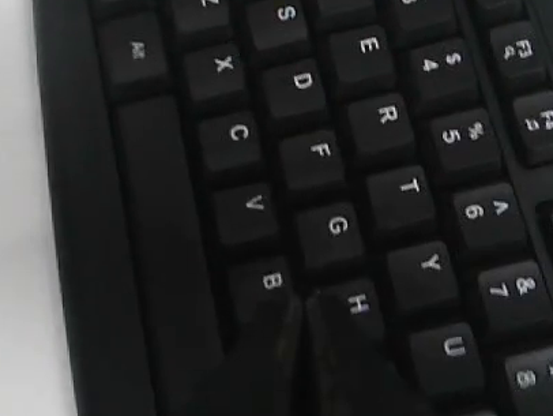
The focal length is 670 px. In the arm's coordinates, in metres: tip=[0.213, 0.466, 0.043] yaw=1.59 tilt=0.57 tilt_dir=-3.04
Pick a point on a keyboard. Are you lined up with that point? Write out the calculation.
Keyboard: pixel (309, 94)
Where the gripper would land: (305, 367)
Error right in the image ~ 0.000 m
Error up in the image ~ 0.068 m
Image right, in the arm's axes = (cos(yaw), sin(yaw)) = (cos(1.59), sin(1.59)) = (-0.019, 1.000)
Image up, in the arm's axes = (-sin(yaw), cos(yaw)) = (-1.000, -0.019)
Move = error right * image right + error up * image up = 0.000 * (-0.019, 1.000) + 0.068 * (-1.000, -0.019) = (-0.068, -0.001) m
Goal = tip + move = (0.213, 0.466) + (-0.068, -0.001) = (0.145, 0.465) m
Length of the move = sqrt((-0.068)**2 + (-0.001)**2) = 0.068 m
Lined up (within 0.02 m)? 0.068 >= 0.02, so no
